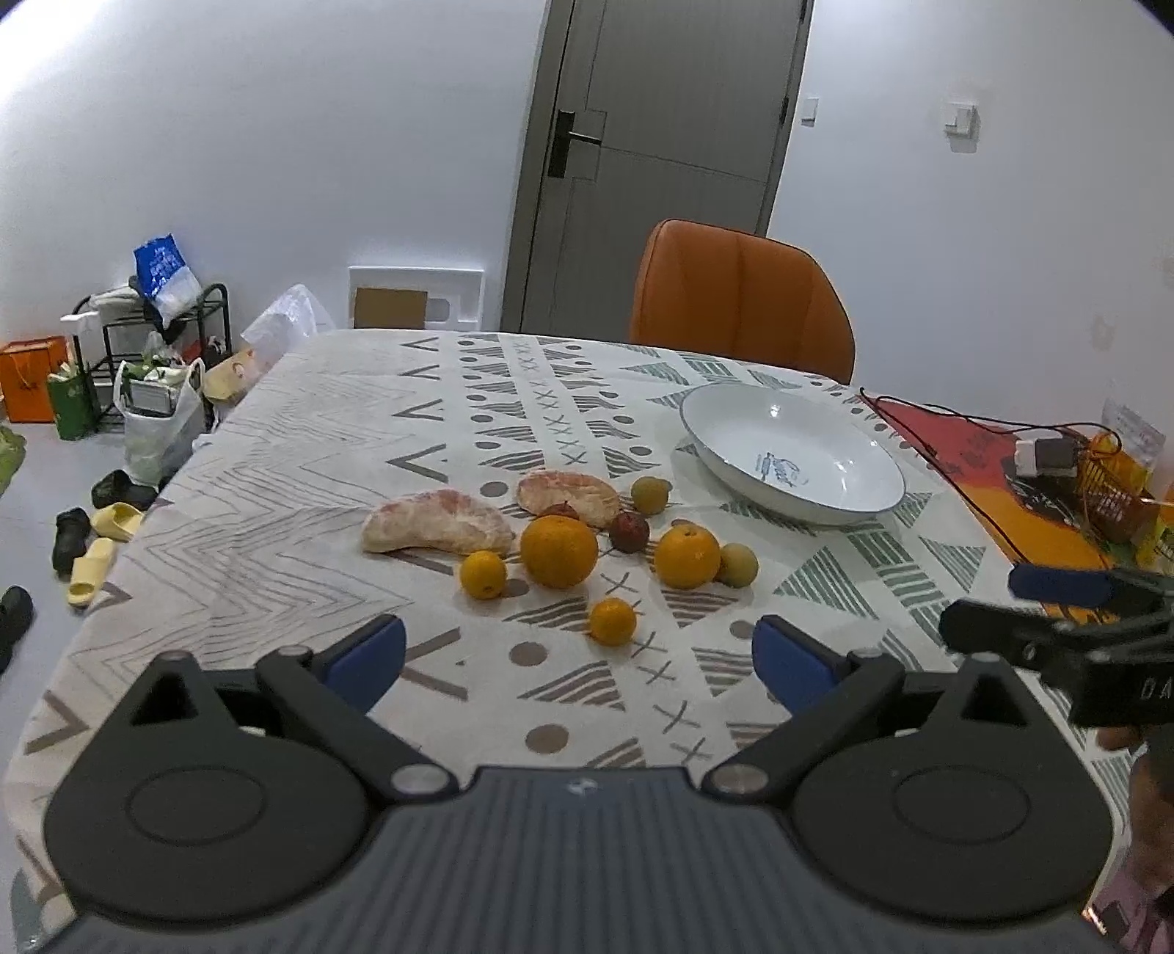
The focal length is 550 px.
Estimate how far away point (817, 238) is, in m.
1.47
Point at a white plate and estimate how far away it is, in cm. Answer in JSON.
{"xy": [797, 455], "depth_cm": 48.2}
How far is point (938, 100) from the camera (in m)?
0.86
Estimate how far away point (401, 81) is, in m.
1.28
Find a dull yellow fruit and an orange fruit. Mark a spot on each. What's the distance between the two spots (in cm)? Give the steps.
Dull yellow fruit: pixel (483, 571), depth ≈ 27.9 cm
Orange fruit: pixel (560, 548), depth ≈ 29.0 cm
Gap across the image ≈ 4.1 cm
Depth gap = 29.0 - 27.9 = 1.1 cm
Total distance = √(gap across the image² + depth gap²) = √(4.1² + 1.1²) = 4.2 cm
